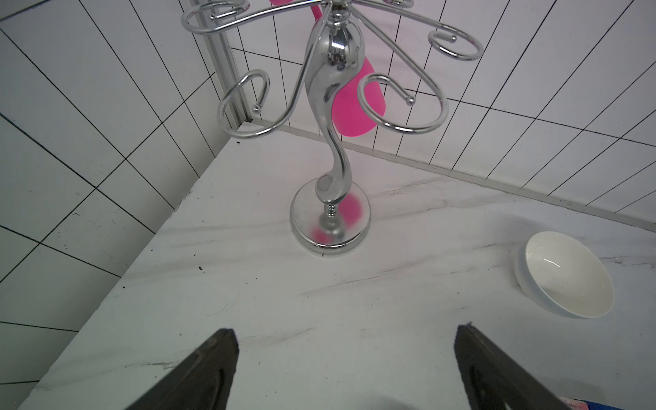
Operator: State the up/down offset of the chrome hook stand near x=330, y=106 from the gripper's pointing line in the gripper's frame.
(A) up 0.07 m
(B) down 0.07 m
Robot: A
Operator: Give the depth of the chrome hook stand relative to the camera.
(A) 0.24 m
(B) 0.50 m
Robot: A
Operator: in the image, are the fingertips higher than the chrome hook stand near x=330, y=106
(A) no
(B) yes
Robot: A
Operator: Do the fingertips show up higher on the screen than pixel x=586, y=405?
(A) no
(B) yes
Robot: B
